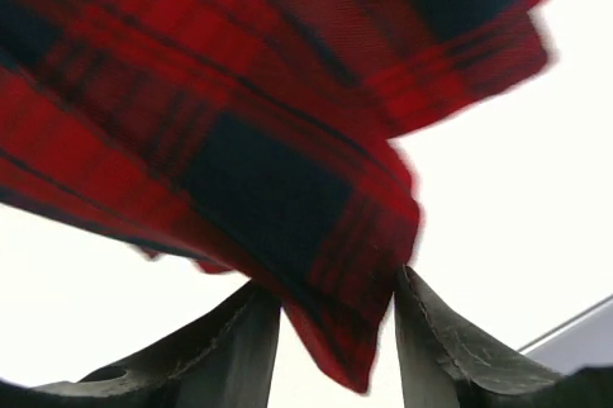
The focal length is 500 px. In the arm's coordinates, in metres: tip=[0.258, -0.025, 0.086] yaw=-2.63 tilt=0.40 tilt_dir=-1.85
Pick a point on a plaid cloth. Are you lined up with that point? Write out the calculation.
Plaid cloth: pixel (181, 80)
Going straight down, the gripper lands at: (331, 266)
Error right in the picture: about -0.034 m
Error up in the picture: about 0.050 m
Picture right, in the arm's axes = (cos(yaw), sin(yaw)) = (cos(-2.63), sin(-2.63)) = (-0.872, -0.490)
Picture up, in the arm's axes = (-sin(yaw), cos(yaw)) = (0.490, -0.872)
Move = error right * picture right + error up * picture up = -0.034 * (-0.872, -0.490) + 0.050 * (0.490, -0.872) = (0.054, -0.027) m
Goal = tip + move = (0.258, -0.025) + (0.054, -0.027) = (0.312, -0.052) m
Length of the move = sqrt(0.054^2 + (-0.027)^2) = 0.060 m
Lined up (within 0.02 m)? 0.060 >= 0.02, so no
